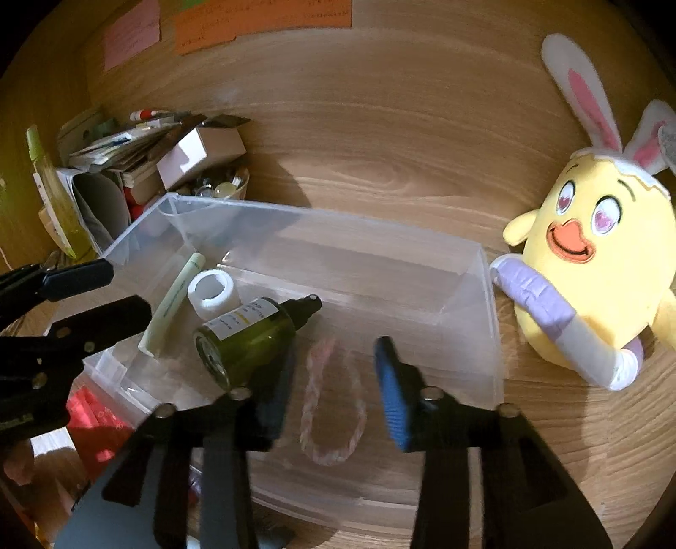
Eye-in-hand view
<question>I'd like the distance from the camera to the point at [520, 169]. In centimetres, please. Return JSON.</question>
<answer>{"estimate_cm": 18.9}</answer>
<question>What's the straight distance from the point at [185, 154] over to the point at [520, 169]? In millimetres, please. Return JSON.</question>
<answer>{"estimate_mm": 326}</answer>
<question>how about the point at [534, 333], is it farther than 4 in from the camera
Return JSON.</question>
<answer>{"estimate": true}</answer>
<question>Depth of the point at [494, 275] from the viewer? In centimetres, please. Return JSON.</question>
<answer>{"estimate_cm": 18.7}</answer>
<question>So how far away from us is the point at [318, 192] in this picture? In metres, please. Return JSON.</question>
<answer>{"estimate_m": 0.282}</answer>
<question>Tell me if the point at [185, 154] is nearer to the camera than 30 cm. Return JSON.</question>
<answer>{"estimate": true}</answer>
